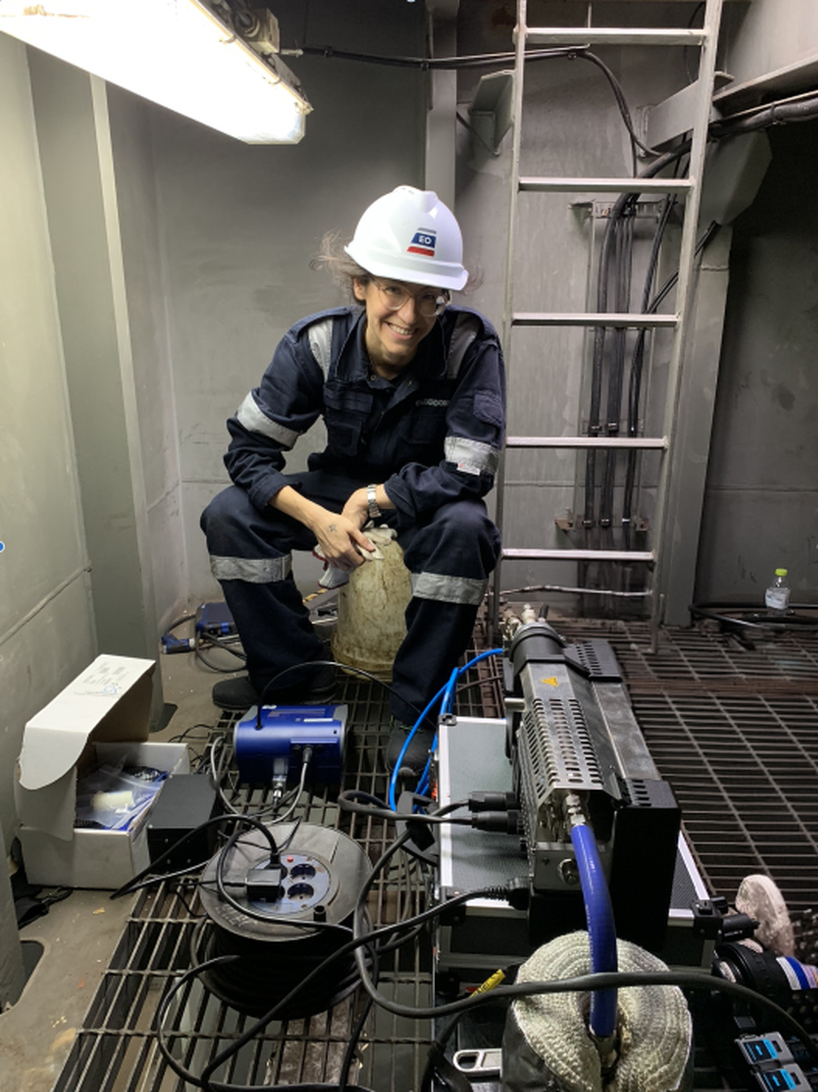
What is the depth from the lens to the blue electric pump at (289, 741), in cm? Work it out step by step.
Edge pixels: (233, 745), (346, 745)
Physical span across the view ~ 25.9 cm
Apparent span = 346 - 233 = 113 px
Focal length ~ 750 px
Distance = focal length * physical span / apparent span = 750 * 25.9 / 113 = 171.9 cm
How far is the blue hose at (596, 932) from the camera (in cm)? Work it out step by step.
Edge pixels: (586, 823), (607, 1038)
Physical span across the view ~ 20.4 cm
Apparent span = sqrt((607 - 586)**2 + (1038 - 823)**2) = 216 px
Distance = focal length * physical span / apparent span = 750 * 20.4 / 216 = 70.8 cm
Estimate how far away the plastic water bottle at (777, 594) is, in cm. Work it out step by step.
Edge pixels: (779, 568), (775, 614)
Physical span across the view ~ 17.4 cm
Apparent span = sqrt((779 - 775)**2 + (614 - 568)**2) = 46 px
Distance = focal length * physical span / apparent span = 750 * 17.4 / 46 = 283.7 cm
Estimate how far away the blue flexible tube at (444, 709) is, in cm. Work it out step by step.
Edge pixels: (481, 652), (394, 810)
Physical span across the view ~ 41.1 cm
Apparent span = sqrt((481 - 394)**2 + (810 - 652)**2) = 180 px
Distance = focal length * physical span / apparent span = 750 * 41.1 / 180 = 171.2 cm
